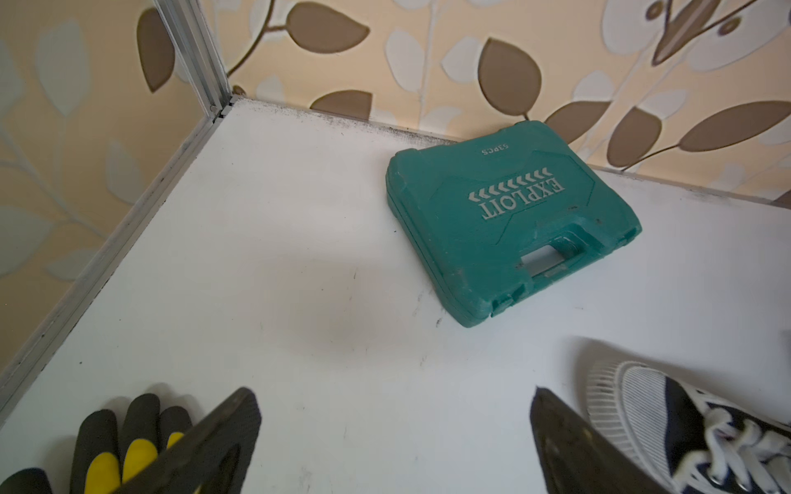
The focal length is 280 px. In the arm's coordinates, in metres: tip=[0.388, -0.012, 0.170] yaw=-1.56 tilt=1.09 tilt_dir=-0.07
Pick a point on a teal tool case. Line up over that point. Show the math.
Teal tool case: pixel (509, 219)
Going straight down, the gripper lands at: (363, 430)
Error right in the picture ~ 0.133 m
Error up in the picture ~ 0.169 m
Picture right, in the arm's axes = (cos(yaw), sin(yaw)) = (cos(-1.56), sin(-1.56)) = (0.011, -1.000)
Picture up, in the arm's axes = (-sin(yaw), cos(yaw)) = (1.000, 0.011)
Move = error right * picture right + error up * picture up = 0.133 * (0.011, -1.000) + 0.169 * (1.000, 0.011) = (0.170, -0.131) m
New position = tip + move = (0.388, -0.012) + (0.170, -0.131) = (0.558, -0.143) m
Distance to move = sqrt(0.170**2 + (-0.131)**2) = 0.215 m
Lined up before moving (within 0.02 m)? 0.215 >= 0.02, so no
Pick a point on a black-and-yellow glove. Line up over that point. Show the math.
Black-and-yellow glove: pixel (120, 441)
Going straight down, the gripper lands at: (363, 430)
Error right in the picture ~ -0.165 m
Error up in the picture ~ -0.009 m
Picture right, in the arm's axes = (cos(yaw), sin(yaw)) = (cos(-1.56), sin(-1.56)) = (0.011, -1.000)
Picture up, in the arm's axes = (-sin(yaw), cos(yaw)) = (1.000, 0.011)
Move = error right * picture right + error up * picture up = -0.165 * (0.011, -1.000) + (-0.009) * (1.000, 0.011) = (-0.011, 0.165) m
New position = tip + move = (0.388, -0.012) + (-0.011, 0.165) = (0.377, 0.153) m
Distance to move = sqrt((-0.011)**2 + 0.165**2) = 0.165 m
Lined up before moving (within 0.02 m)? 0.165 >= 0.02, so no
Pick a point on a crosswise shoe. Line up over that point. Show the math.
Crosswise shoe: pixel (641, 406)
Going straight down, the gripper lands at: (363, 430)
Error right in the picture ~ 0.216 m
Error up in the picture ~ 0.014 m
Picture right, in the arm's axes = (cos(yaw), sin(yaw)) = (cos(-1.56), sin(-1.56)) = (0.011, -1.000)
Picture up, in the arm's axes = (-sin(yaw), cos(yaw)) = (1.000, 0.011)
Move = error right * picture right + error up * picture up = 0.216 * (0.011, -1.000) + 0.014 * (1.000, 0.011) = (0.016, -0.216) m
New position = tip + move = (0.388, -0.012) + (0.016, -0.216) = (0.404, -0.228) m
Distance to move = sqrt(0.016**2 + (-0.216)**2) = 0.217 m
Lined up before moving (within 0.02 m)? 0.217 >= 0.02, so no
